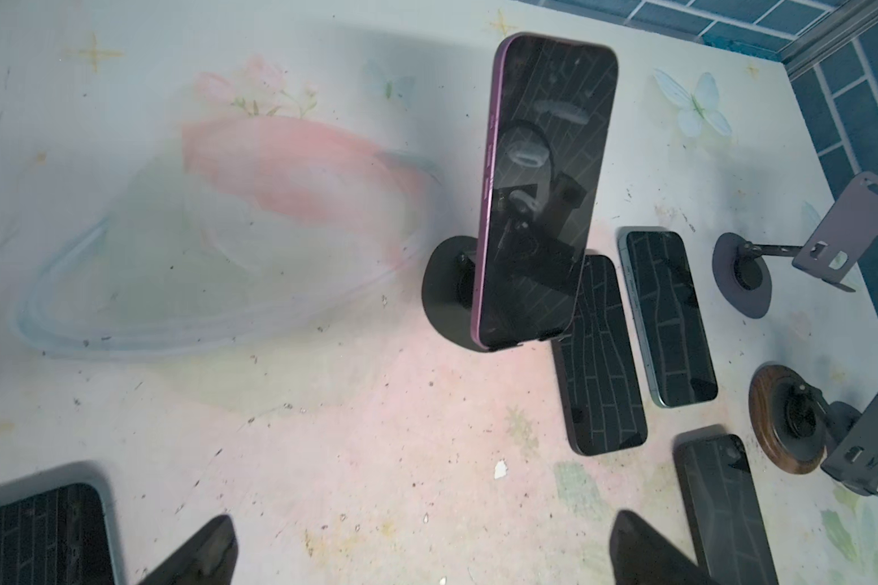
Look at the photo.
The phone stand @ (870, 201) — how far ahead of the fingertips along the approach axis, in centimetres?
25 centimetres
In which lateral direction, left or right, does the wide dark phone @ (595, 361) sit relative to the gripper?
right
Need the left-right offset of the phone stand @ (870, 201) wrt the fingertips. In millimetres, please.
368 millimetres right
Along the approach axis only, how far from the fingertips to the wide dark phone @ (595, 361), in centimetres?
19 centimetres
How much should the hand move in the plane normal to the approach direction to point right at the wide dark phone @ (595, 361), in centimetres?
14 centimetres right, 8 centimetres down
